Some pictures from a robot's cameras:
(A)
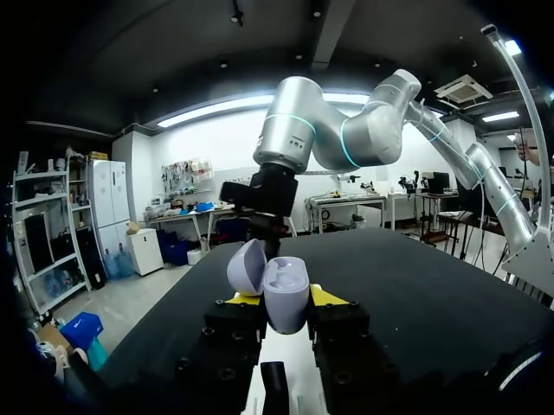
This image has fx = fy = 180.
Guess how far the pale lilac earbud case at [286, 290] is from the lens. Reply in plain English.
Roughly 0.09 m from the viewpoint.
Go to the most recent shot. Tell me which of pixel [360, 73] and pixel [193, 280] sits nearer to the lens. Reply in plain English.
It looks like pixel [193, 280] is nearer.
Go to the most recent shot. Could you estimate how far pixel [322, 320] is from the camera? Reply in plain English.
The depth is 0.07 m.
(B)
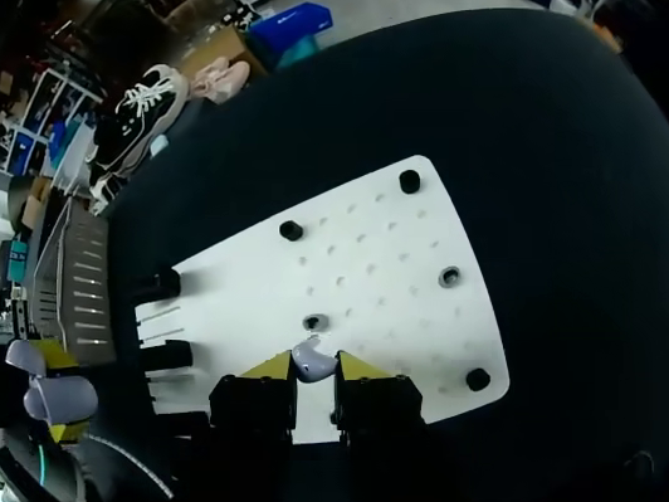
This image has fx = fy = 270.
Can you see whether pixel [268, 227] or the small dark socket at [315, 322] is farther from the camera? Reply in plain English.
Pixel [268, 227] is the more distant one.
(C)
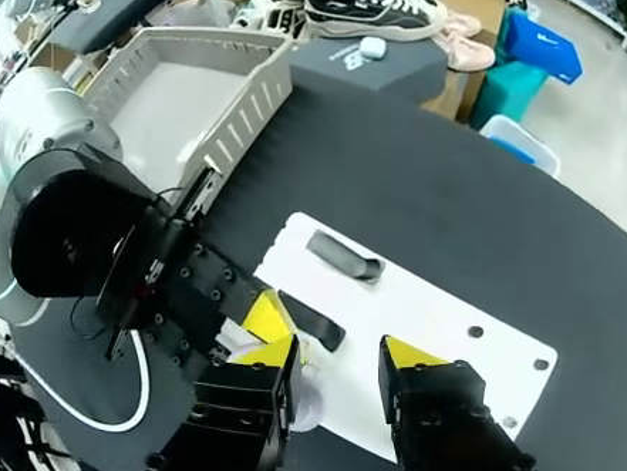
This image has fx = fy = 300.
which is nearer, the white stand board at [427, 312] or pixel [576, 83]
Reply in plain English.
Pretty sure it's the white stand board at [427, 312].
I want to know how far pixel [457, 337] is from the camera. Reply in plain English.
Somewhere near 0.23 m.
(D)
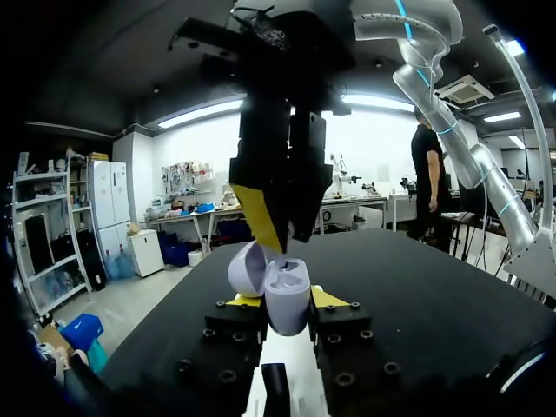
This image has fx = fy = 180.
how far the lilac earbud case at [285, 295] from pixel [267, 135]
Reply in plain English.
The distance is about 0.08 m.
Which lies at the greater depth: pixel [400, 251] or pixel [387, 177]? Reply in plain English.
That would be pixel [387, 177].
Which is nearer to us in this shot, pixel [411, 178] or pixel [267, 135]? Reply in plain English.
pixel [267, 135]
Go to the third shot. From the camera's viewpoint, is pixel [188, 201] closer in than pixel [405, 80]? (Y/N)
Y.
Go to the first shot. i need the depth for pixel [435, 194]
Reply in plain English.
Roughly 2.11 m.
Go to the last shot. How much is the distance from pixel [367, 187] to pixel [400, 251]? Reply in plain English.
It comes to 2.16 m.
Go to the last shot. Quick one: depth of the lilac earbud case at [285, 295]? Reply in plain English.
The depth is 0.09 m.
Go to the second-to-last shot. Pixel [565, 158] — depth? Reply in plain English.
Close to 0.98 m.
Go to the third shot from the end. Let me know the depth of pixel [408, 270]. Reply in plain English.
0.15 m, roughly.
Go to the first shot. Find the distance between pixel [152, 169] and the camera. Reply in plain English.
Maybe 2.96 m.
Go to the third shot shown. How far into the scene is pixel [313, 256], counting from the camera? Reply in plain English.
Close to 0.27 m.
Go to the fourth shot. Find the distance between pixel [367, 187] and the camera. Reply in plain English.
The camera is 2.39 m from pixel [367, 187].
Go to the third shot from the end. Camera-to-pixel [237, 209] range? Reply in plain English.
I'd say 0.20 m.
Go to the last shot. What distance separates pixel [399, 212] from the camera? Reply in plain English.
About 3.22 m.
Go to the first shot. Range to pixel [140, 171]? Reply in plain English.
Estimated at 2.62 m.
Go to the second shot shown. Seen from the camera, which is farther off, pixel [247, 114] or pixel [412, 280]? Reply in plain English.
I'd go with pixel [247, 114].
